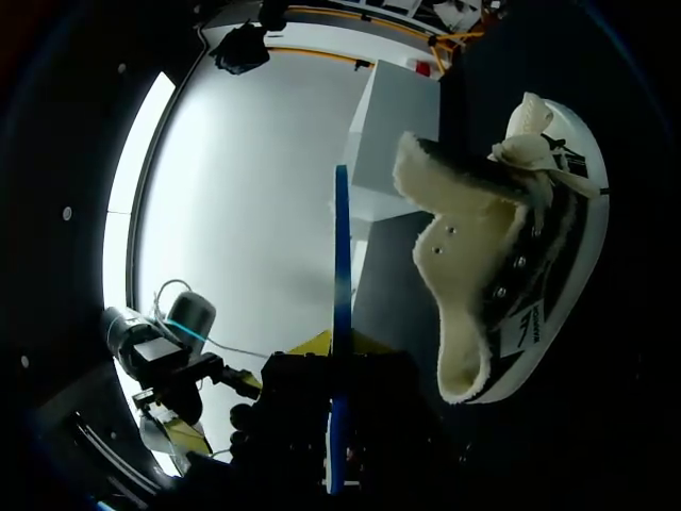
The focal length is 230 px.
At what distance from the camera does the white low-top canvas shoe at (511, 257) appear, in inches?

3.3 inches

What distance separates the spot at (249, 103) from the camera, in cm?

142.0 centimeters

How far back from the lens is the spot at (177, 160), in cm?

138.4 centimeters

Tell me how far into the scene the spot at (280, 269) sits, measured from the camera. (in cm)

155.0 centimeters

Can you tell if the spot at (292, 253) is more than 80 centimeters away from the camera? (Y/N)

Y

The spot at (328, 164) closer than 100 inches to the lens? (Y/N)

Y

